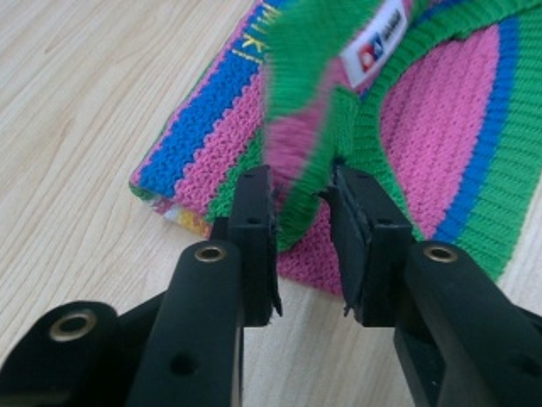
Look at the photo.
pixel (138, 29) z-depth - 225 mm.
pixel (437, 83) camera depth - 154 mm.
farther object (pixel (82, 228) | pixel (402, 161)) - Pixel (82, 228).
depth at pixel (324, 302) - 125 mm.
